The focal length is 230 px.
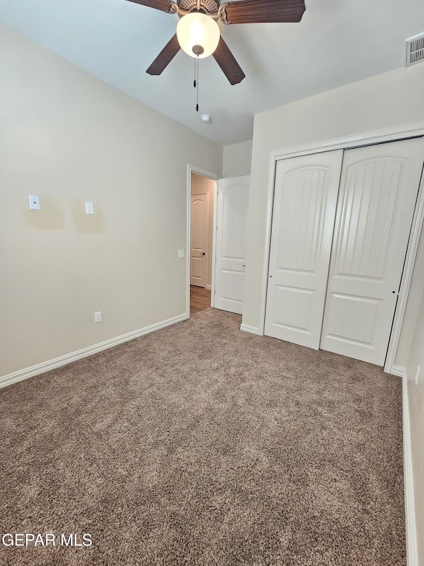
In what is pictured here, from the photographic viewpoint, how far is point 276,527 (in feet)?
3.64

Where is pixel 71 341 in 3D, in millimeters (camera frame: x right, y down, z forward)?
(-1492, 618, 2461)

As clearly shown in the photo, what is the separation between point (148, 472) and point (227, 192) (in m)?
3.64

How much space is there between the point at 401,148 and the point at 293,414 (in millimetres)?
2532

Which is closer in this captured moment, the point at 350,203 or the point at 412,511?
the point at 412,511

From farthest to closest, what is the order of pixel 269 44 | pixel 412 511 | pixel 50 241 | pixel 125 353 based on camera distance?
pixel 125 353, pixel 50 241, pixel 269 44, pixel 412 511

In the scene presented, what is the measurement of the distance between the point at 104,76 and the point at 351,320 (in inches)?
142

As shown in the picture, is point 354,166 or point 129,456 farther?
point 354,166

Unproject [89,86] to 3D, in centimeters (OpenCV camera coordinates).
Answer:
(-120, -192, 228)

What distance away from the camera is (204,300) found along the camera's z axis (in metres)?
4.83

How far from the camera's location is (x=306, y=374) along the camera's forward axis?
234cm

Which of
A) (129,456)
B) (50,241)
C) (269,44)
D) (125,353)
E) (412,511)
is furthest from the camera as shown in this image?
(125,353)

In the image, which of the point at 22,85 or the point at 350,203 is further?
the point at 350,203

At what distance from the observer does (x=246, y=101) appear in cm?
258

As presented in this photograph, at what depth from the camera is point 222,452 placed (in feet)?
4.87

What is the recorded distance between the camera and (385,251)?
229 cm

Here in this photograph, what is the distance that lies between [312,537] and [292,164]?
305cm

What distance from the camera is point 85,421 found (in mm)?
1703

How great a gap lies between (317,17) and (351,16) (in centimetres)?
23

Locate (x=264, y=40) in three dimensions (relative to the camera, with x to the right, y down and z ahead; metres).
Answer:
(0.40, -1.86, 1.78)

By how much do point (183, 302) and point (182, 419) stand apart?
81.6 inches

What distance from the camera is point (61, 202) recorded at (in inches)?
87.1

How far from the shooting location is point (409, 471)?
51.0 inches
